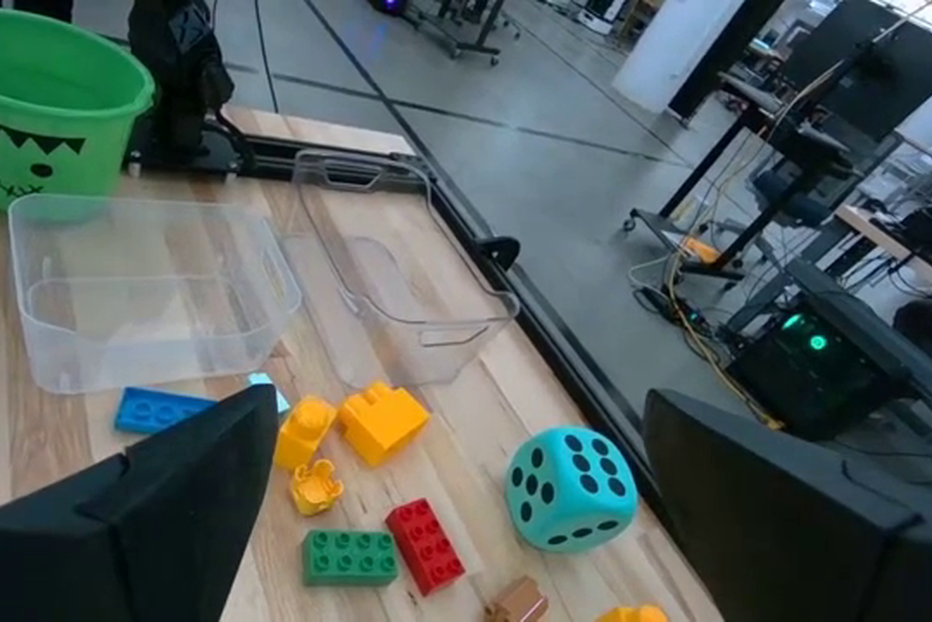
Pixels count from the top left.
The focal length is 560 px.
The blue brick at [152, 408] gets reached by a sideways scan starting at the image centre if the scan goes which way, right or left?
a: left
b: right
a
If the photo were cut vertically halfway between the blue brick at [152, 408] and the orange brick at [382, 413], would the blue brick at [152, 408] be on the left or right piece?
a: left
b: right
a
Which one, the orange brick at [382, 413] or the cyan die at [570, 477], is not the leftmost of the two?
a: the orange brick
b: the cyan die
b
